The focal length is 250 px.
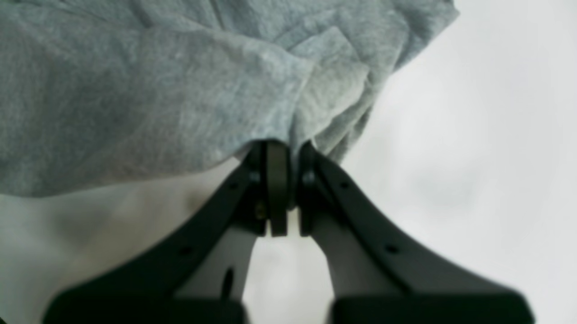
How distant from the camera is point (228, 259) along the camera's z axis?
0.070 m

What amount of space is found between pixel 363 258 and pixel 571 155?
0.228 metres

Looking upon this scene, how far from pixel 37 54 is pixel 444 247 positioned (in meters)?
0.274

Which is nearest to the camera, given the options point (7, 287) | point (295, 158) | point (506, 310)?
point (506, 310)

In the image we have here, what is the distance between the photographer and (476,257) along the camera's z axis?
17.9 centimetres

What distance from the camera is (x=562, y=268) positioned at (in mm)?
178

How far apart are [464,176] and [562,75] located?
0.109 metres

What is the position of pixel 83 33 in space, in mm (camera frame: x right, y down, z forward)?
(-107, -67, 127)

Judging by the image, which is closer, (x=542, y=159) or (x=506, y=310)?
(x=506, y=310)

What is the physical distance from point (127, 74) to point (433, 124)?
7.84 inches

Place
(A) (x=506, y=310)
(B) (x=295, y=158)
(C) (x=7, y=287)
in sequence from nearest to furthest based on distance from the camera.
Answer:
(A) (x=506, y=310) < (B) (x=295, y=158) < (C) (x=7, y=287)

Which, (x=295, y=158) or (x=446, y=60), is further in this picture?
(x=446, y=60)

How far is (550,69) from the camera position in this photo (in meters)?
0.182

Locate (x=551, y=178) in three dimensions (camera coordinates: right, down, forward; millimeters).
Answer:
(194, 12, 179)

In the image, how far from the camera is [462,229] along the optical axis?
0.179 m

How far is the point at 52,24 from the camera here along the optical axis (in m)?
0.126

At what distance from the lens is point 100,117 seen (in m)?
0.127

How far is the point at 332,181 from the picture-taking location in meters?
0.084

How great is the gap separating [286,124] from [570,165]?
0.736 ft

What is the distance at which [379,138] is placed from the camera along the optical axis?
0.181m

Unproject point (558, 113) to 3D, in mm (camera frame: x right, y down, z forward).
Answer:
(201, -36, 180)

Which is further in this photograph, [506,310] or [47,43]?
[47,43]
